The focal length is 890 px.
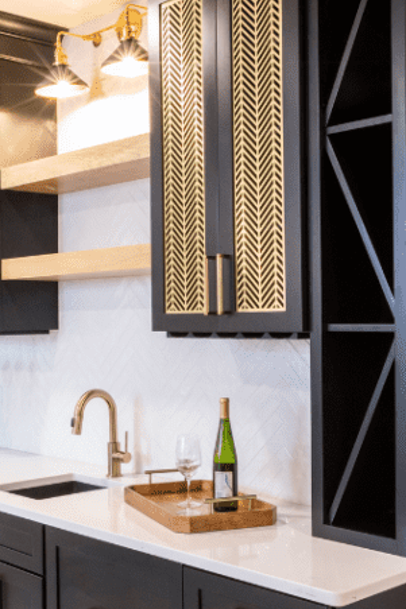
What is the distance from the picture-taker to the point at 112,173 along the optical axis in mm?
3195

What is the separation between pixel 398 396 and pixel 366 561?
40 centimetres

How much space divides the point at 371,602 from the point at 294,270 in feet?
2.84

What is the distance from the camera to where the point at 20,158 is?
360 cm

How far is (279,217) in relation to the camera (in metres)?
2.42

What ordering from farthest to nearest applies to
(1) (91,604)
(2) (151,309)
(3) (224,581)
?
(2) (151,309), (1) (91,604), (3) (224,581)

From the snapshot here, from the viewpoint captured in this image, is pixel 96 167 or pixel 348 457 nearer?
pixel 348 457

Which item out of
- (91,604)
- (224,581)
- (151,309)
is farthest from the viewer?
(151,309)

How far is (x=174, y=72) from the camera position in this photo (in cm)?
275

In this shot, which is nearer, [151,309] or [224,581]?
[224,581]

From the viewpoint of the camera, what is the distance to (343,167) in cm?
237

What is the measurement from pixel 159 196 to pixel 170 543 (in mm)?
1077

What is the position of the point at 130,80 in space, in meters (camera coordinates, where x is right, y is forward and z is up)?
(-0.28, 3.43, 0.84)

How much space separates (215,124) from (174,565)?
1.24 m

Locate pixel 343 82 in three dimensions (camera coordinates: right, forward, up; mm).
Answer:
(362, 2411, 573)

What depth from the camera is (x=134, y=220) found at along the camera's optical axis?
3.38m

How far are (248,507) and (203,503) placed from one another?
0.58ft

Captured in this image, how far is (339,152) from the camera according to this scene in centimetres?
240

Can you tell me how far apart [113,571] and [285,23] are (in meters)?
1.53

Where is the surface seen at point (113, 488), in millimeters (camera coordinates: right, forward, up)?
(-311, 3071, -645)

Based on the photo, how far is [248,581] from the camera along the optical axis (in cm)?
201

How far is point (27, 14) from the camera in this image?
3543mm

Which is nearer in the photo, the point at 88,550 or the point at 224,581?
the point at 224,581
